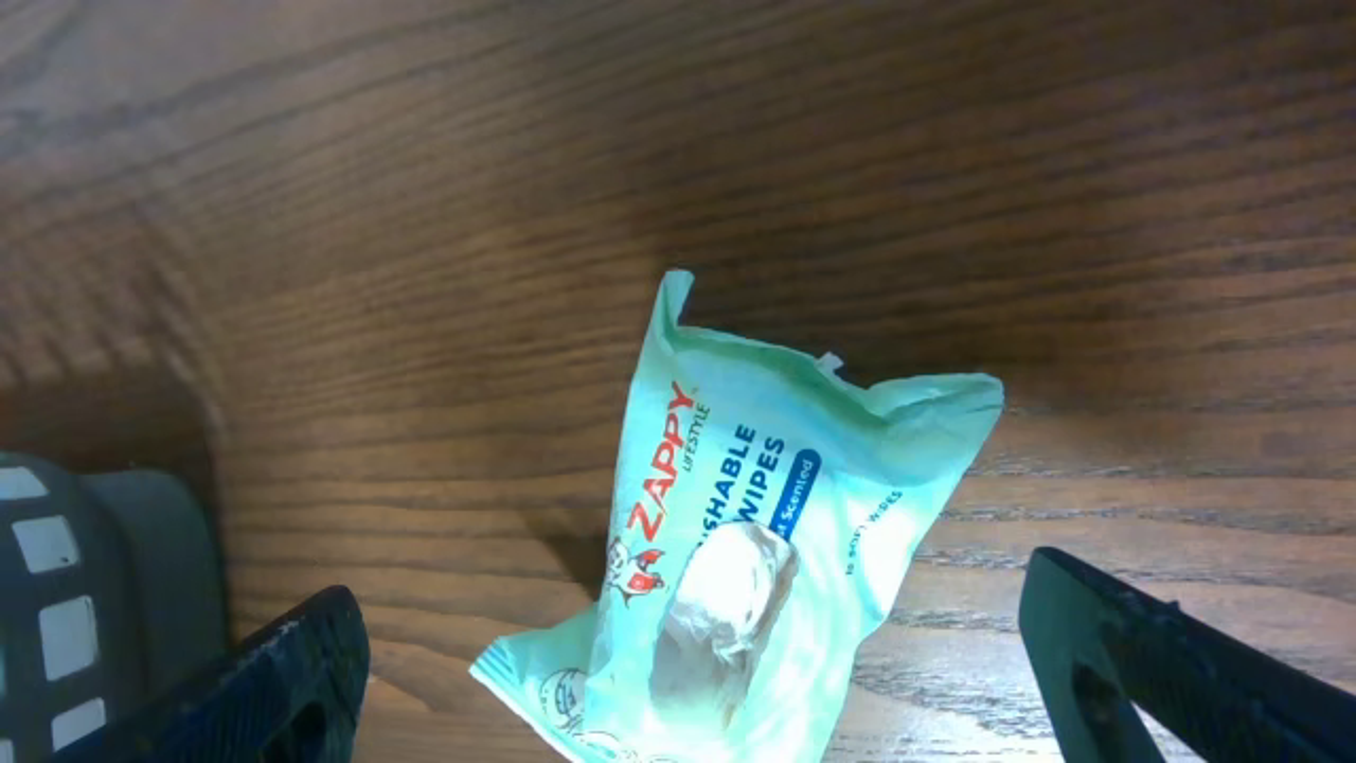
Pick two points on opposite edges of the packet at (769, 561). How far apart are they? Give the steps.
Actual span: about 6.2 cm
Edge pixels: (615, 486), (881, 617)
Span in pixels = sqrt((881 - 615)^2 + (617 - 486)^2) = 297 px
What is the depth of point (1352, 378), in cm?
12.2
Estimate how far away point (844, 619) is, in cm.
13.6
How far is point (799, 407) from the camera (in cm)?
13.0
